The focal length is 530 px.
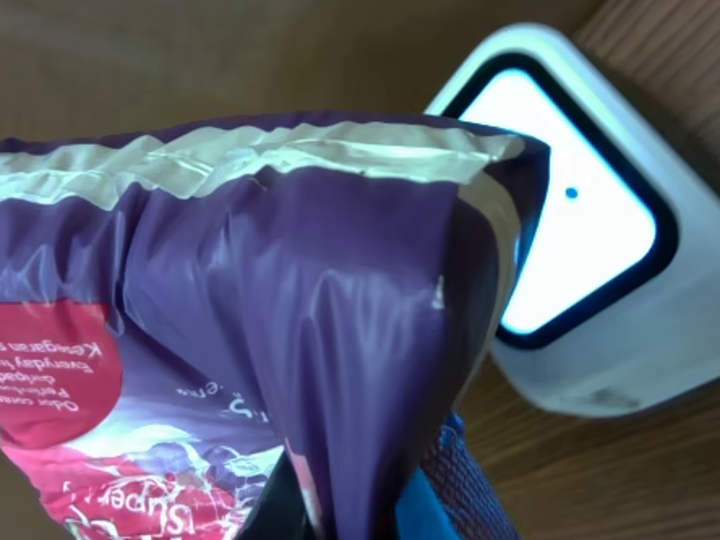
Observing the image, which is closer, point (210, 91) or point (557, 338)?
point (557, 338)

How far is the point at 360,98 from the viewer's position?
26.4 centimetres

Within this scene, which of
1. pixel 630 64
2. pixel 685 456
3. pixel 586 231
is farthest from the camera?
pixel 630 64

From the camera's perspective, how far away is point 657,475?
203 mm

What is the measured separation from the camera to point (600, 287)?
0.523 ft

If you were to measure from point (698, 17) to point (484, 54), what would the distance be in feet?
0.328

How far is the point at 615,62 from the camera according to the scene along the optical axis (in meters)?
0.232

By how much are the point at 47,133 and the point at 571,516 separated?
29.1cm

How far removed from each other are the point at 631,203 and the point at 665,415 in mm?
100

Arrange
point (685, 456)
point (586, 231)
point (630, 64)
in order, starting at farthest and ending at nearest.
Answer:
point (630, 64), point (685, 456), point (586, 231)

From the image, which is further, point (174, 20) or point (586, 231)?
point (174, 20)

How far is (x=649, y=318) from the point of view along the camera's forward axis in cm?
15.4

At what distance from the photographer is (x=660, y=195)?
0.479ft

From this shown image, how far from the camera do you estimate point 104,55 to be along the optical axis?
21.2 cm

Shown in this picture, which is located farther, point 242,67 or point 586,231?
point 242,67

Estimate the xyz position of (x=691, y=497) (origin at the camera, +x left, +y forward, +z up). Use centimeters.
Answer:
(-12.1, 19.3, -8.3)

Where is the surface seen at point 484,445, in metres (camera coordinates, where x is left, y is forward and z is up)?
(-0.064, 0.274, -0.091)

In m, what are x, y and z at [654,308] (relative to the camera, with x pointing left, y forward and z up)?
(-0.084, 0.152, -0.011)

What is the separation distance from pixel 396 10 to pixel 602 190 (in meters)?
0.126

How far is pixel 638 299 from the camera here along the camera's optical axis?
153mm

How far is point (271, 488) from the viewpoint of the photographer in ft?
0.234

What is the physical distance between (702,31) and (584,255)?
11.6 cm

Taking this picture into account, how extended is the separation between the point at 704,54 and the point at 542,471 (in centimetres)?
18.7
